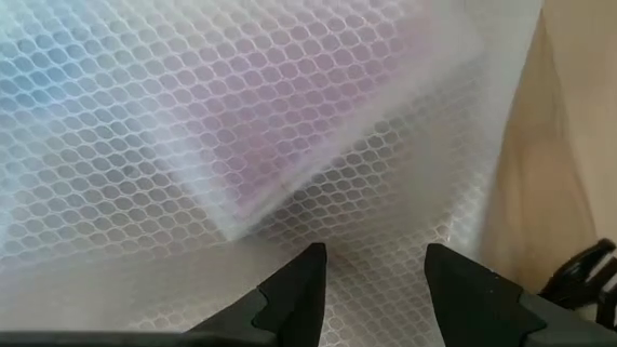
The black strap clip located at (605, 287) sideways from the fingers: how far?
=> 6.8 cm right
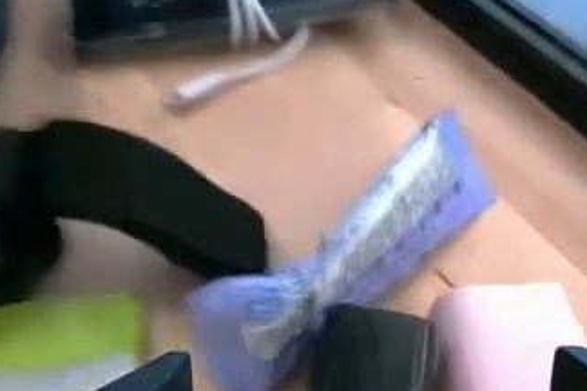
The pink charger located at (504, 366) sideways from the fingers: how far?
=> 3.7 cm right
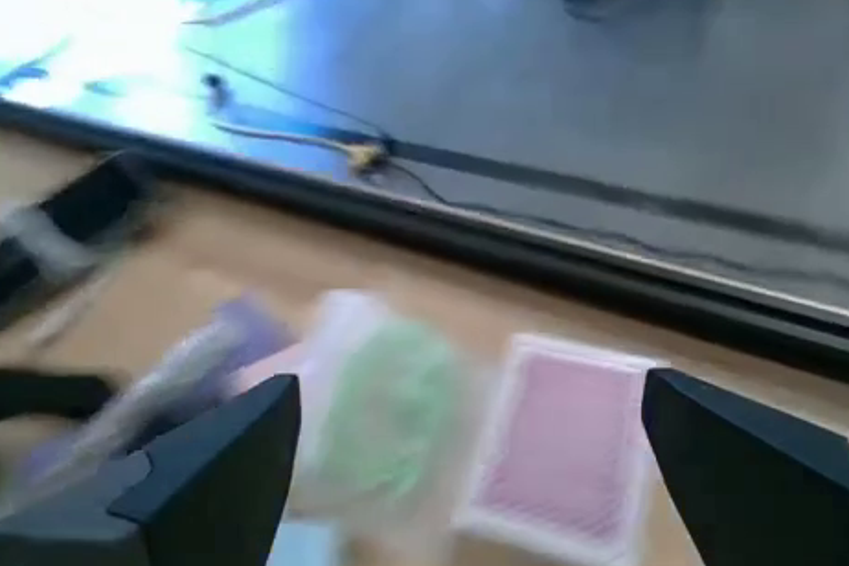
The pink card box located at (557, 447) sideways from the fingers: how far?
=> 4.4 cm right
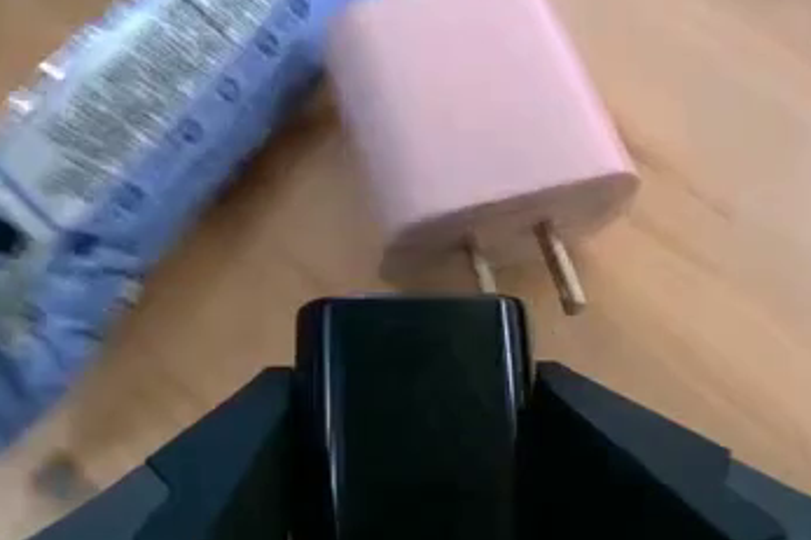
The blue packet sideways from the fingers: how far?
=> 4.6 cm left
